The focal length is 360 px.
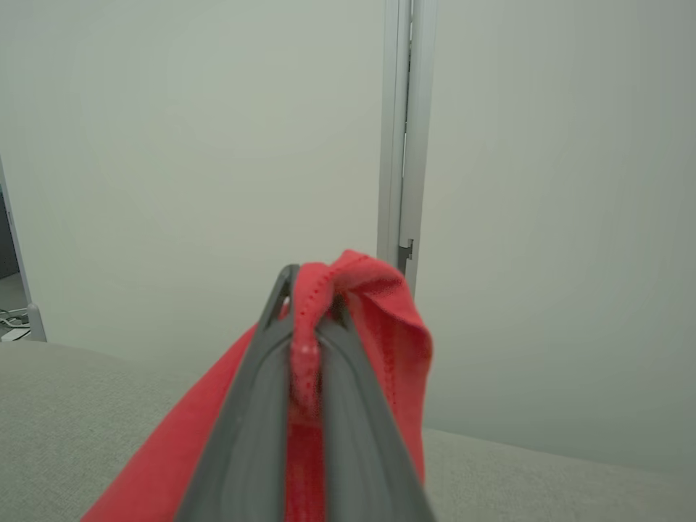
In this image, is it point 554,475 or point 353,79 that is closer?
point 554,475

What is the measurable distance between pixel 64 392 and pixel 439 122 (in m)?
0.610

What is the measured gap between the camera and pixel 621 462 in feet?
1.946

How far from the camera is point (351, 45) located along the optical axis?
53.2cm

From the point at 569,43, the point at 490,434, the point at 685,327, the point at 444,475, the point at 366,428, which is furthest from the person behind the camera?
the point at 490,434

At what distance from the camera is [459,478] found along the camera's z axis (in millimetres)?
320

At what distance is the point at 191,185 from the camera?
66.4cm

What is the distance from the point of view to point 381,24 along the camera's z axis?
51.7cm

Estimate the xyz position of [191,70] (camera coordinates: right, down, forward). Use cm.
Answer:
(-28.0, -34.3, 60.2)

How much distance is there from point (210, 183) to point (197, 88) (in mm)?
169

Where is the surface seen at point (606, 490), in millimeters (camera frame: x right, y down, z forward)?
(223, 199, 320)

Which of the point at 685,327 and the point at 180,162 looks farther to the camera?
the point at 180,162

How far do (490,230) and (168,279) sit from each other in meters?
0.641

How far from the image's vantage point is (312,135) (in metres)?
0.581

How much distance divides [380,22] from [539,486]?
23.21 inches

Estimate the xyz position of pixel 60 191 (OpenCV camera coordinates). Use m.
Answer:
(-0.680, -0.166, 0.760)

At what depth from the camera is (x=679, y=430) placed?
557 millimetres

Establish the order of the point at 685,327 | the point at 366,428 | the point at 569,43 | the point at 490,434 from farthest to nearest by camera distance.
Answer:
1. the point at 490,434
2. the point at 685,327
3. the point at 569,43
4. the point at 366,428

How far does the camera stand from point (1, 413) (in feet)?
1.114

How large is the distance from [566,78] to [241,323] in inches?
26.29

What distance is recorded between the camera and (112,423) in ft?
1.125

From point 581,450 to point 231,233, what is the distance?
27.90 inches

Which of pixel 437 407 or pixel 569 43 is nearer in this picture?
pixel 569 43
